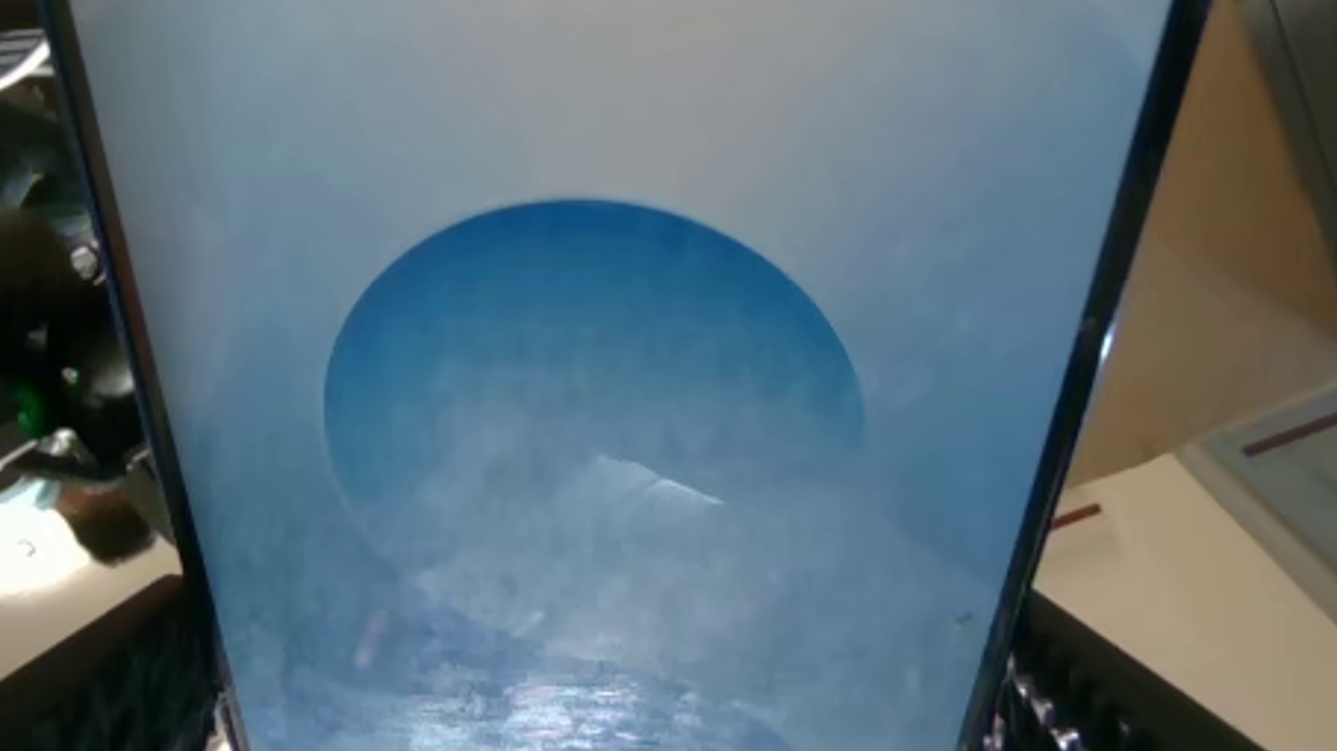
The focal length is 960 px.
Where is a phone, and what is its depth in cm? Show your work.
Position in the image: (619, 80)
Opposite edges: (116, 291), (1117, 291)
Size in pixels = 1117 − 116 = 1001 px
Real size ≈ 7.9 cm
Depth = focal length × real size ÷ size in pixels = 960 × 7.9 ÷ 1001 = 7.6 cm
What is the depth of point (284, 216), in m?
0.07
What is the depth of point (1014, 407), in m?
0.08
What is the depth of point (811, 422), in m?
0.08
